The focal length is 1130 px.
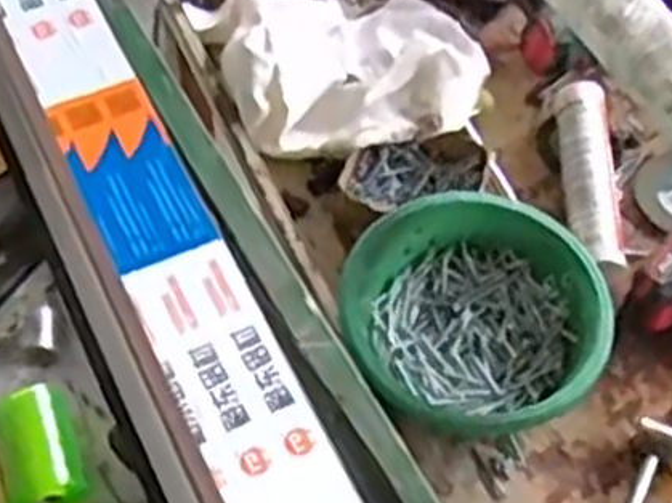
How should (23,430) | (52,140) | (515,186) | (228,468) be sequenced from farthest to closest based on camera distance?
(515,186) → (23,430) → (52,140) → (228,468)

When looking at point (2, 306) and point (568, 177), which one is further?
point (568, 177)

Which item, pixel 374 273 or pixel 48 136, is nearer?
pixel 48 136

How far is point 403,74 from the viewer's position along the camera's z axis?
3.627ft

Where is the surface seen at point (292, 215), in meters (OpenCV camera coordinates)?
(-0.042, -0.035, 1.102)

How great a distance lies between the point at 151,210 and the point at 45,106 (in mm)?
115

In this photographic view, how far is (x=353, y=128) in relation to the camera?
43.58 inches

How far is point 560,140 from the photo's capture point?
1138mm

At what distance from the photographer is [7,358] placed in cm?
89.8

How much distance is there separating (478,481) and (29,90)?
473 millimetres

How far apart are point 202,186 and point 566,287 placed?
33.3 cm

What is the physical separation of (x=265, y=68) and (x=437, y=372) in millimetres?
367

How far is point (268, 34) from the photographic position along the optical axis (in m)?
1.164

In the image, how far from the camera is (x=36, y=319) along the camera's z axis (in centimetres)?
89.2

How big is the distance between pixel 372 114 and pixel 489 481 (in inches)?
14.93

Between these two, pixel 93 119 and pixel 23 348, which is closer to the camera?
pixel 93 119

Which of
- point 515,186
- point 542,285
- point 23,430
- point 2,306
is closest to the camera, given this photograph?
point 23,430

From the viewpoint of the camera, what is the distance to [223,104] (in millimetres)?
1148

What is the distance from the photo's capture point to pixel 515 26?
123.1 cm

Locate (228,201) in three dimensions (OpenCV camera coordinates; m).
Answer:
(-0.090, -0.042, 0.948)

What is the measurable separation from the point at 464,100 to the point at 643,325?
11.01 inches

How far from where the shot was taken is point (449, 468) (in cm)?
94.0

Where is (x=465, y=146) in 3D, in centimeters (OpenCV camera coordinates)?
(12.7, -10.2, 111.0)
